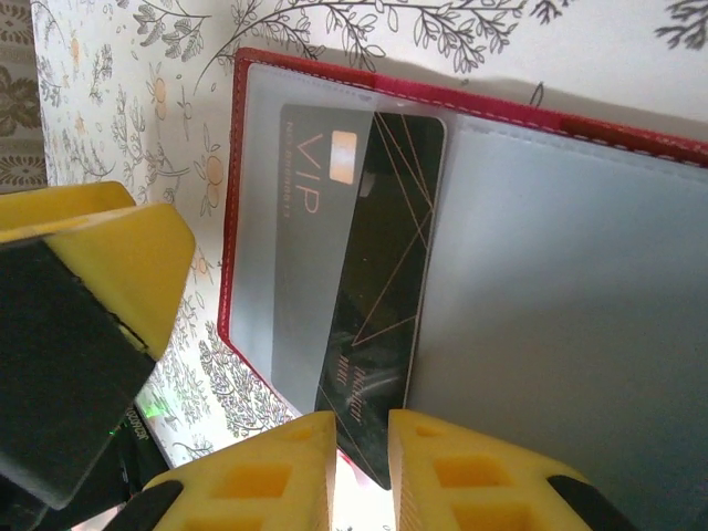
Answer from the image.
dist point (x=137, y=21) to point (x=440, y=368)? Answer in cm. Answer: 20.7
I'm wondering how far point (x=593, y=20) is from point (x=455, y=368). Answer in cm. Answer: 6.4
Measured from the camera, is point (x=137, y=21) farther than point (x=593, y=20)? Answer: yes
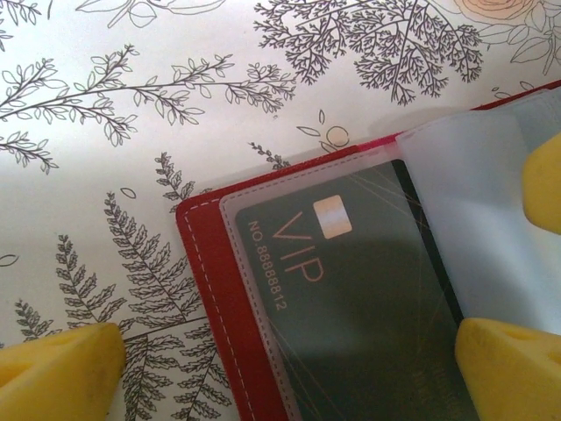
dist point (x=159, y=357) to point (x=287, y=333)? Answer in cm. Answer: 3.7
I'm wondering how far point (x=227, y=227) is from point (x=463, y=374). Answer in cm. Answer: 7.6
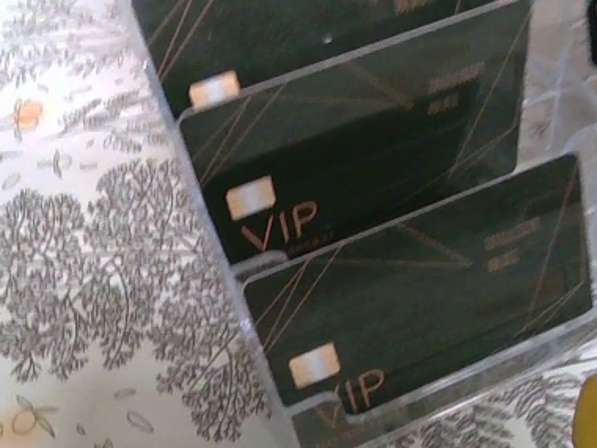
dist point (x=498, y=354) to point (x=49, y=260)? Answer in cm. Answer: 14.1
I'm wondering how far point (x=418, y=216) is from point (x=423, y=76). Answer in cm. Answer: 3.2
